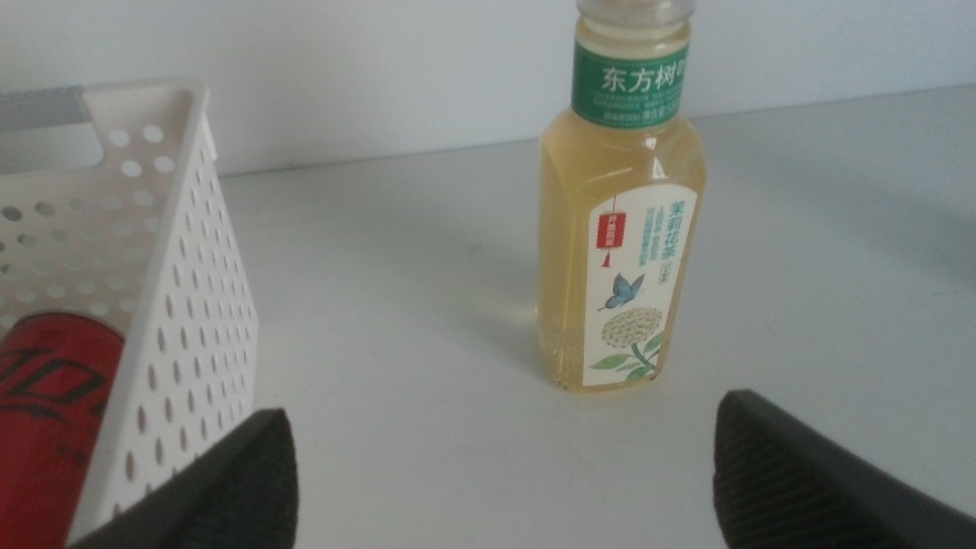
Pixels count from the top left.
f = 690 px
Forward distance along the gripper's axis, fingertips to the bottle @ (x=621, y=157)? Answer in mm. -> 145 millimetres.
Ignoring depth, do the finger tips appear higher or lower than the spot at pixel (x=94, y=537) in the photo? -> Higher.
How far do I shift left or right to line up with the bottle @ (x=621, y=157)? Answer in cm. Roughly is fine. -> Right 4 centimetres.
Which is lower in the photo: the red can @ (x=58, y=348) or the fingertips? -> The fingertips.
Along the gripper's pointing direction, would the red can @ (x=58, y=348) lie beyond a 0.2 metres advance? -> No.
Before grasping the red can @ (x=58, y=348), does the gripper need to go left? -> Yes.
